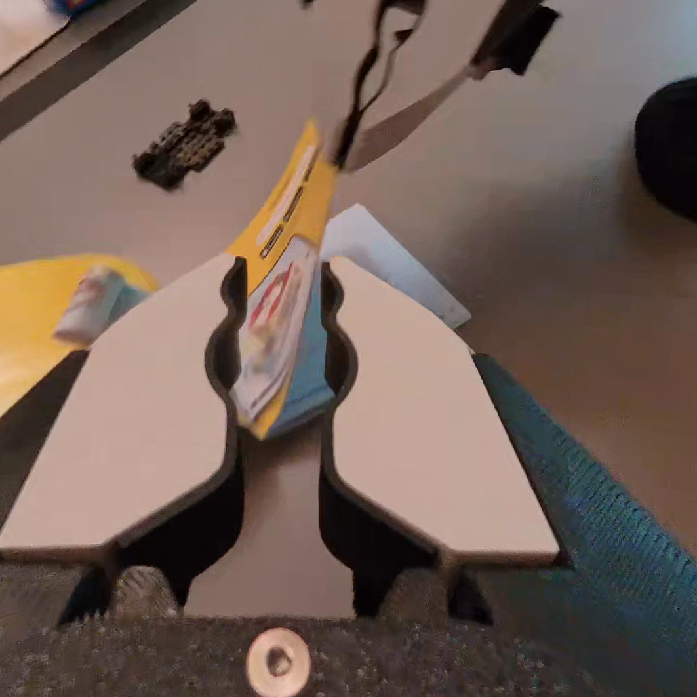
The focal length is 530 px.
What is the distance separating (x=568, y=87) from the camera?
39.1 cm

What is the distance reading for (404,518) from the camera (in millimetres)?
70

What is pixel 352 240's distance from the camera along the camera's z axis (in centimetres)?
32.9

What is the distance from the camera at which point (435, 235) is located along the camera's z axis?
0.332 metres

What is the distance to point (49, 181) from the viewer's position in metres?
0.357

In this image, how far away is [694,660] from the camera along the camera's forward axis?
0.062 m

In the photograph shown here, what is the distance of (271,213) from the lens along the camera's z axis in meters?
0.244

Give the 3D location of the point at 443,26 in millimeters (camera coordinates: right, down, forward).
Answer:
(30, -108, 170)

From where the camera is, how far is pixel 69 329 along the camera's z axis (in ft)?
0.723

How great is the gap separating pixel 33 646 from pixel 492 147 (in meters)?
0.380

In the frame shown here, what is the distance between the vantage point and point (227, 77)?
40.8cm

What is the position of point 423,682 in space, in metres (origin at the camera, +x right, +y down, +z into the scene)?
(0.006, 0.030, 0.052)

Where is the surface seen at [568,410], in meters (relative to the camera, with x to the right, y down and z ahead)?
(0.105, 0.026, 0.281)
